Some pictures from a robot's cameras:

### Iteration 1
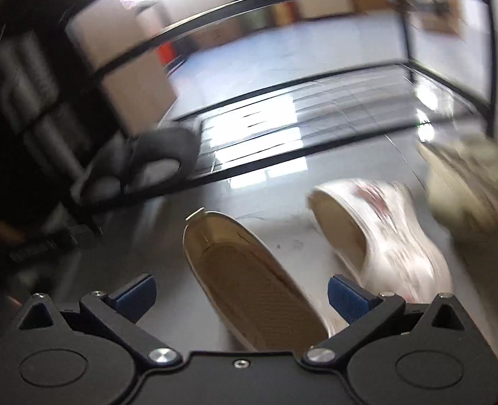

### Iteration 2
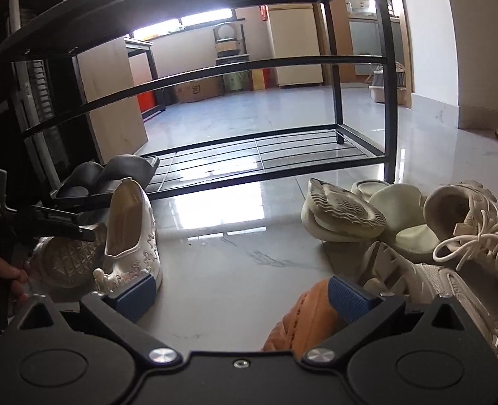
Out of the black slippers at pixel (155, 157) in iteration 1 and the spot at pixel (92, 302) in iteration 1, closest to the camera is the spot at pixel (92, 302) in iteration 1.
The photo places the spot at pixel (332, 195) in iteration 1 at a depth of 25.8 centimetres.
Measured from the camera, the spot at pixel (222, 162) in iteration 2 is 73.7 centimetres away.
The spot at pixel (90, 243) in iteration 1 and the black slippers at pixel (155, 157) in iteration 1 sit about 19.4 centimetres from each other.
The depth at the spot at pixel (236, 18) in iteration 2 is 256.5 centimetres.
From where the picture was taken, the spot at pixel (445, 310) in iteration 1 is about 6.9 centimetres away.
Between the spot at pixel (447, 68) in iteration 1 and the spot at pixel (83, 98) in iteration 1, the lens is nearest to the spot at pixel (83, 98) in iteration 1.
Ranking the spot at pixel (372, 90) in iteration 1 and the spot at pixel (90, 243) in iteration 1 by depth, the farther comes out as the spot at pixel (372, 90) in iteration 1.
